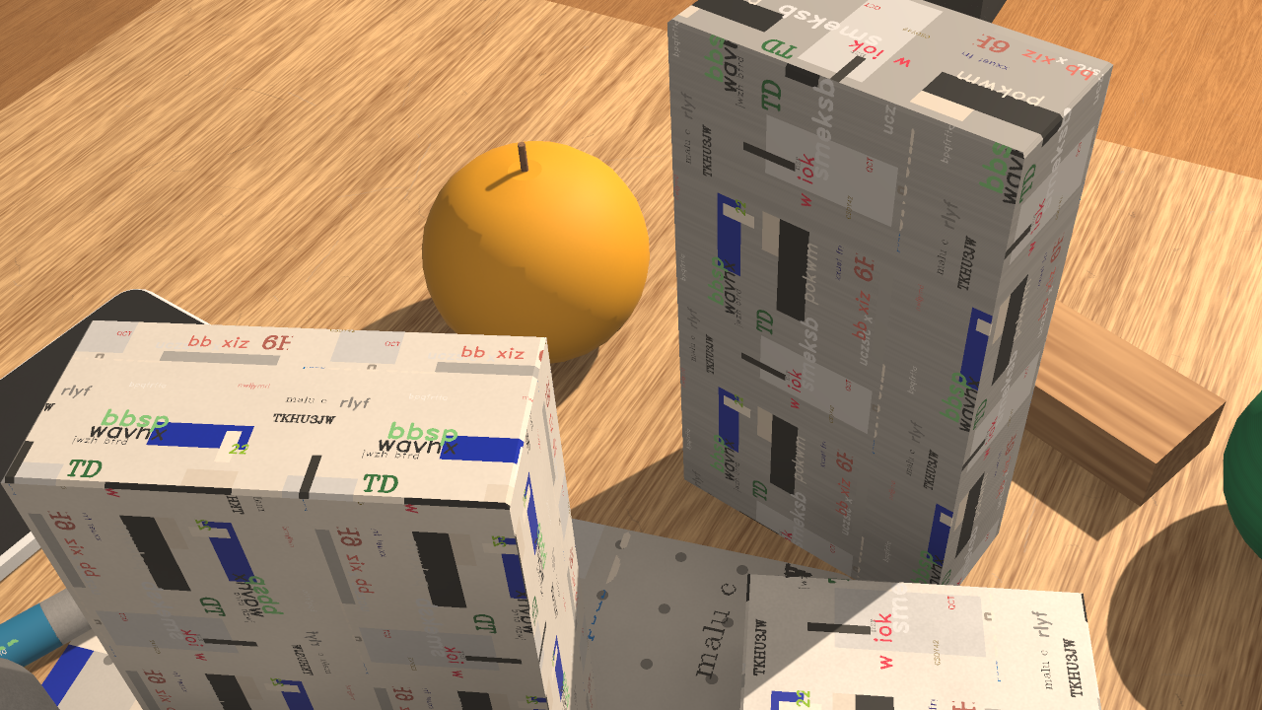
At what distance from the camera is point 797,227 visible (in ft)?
1.031

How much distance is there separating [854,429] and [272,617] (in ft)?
0.542

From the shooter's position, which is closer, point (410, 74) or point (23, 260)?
point (23, 260)

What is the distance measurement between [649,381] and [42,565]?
0.669 ft

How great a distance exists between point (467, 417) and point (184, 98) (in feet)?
1.389

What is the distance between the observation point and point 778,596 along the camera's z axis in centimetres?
34.3

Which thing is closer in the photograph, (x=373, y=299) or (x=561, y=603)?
(x=561, y=603)

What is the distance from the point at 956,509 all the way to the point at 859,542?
0.042m

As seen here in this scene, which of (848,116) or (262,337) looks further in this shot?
(848,116)

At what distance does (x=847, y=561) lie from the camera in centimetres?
38.7

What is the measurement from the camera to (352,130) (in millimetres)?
567

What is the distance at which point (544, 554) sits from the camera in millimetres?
248

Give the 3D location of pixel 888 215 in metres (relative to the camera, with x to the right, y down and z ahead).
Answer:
(0.058, -0.031, 0.292)

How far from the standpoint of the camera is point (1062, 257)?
31.6 cm

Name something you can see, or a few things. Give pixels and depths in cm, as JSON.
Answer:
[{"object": "box", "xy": [869, 265], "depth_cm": 30.6}]

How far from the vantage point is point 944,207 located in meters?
0.280

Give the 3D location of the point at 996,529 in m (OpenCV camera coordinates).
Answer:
(0.110, 0.052, 0.393)

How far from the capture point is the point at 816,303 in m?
0.326
